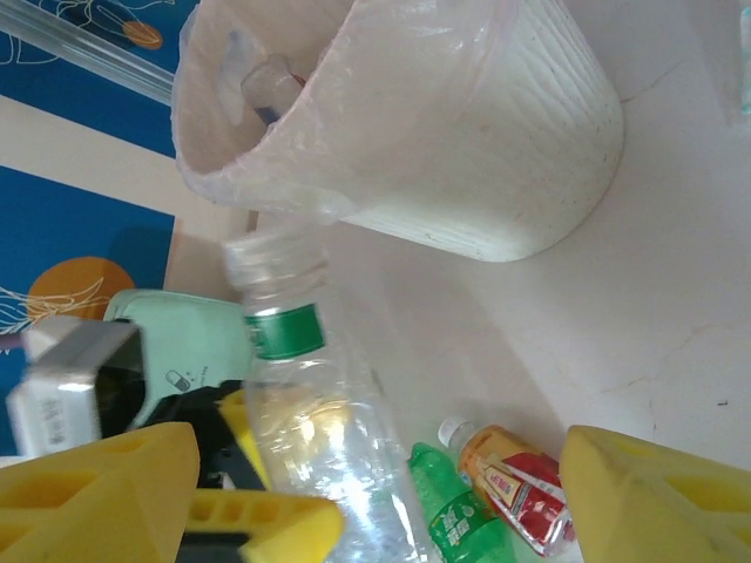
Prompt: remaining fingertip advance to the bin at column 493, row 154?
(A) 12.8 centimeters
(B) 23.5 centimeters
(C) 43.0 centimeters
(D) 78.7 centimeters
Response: B

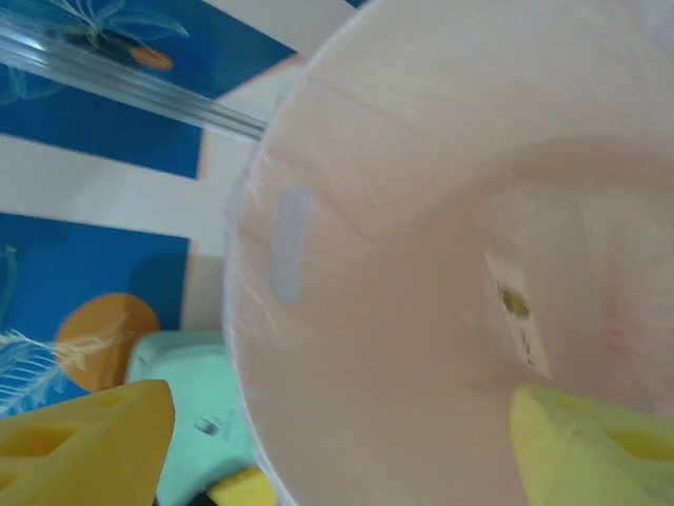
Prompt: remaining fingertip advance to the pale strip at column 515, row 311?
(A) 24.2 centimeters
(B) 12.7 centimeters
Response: A

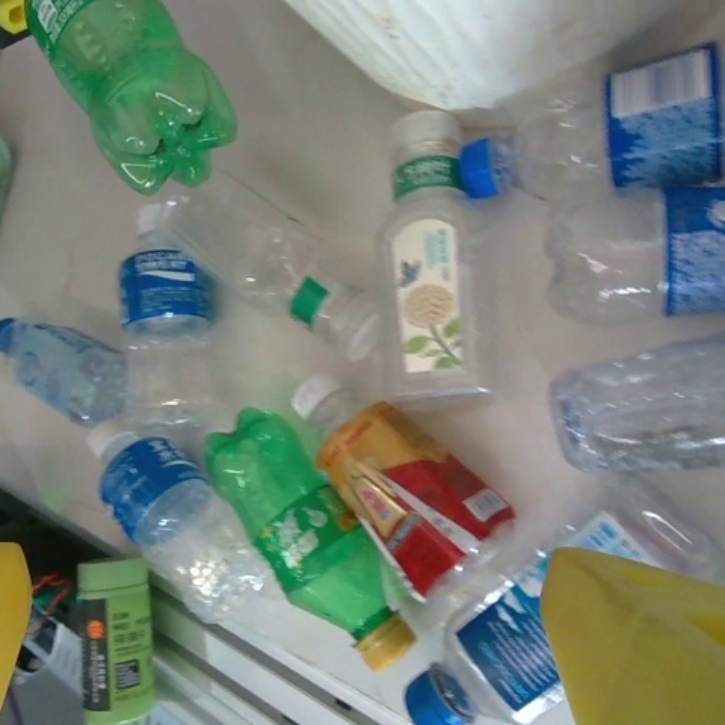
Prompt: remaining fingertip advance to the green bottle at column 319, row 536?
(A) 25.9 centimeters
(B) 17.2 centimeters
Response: B

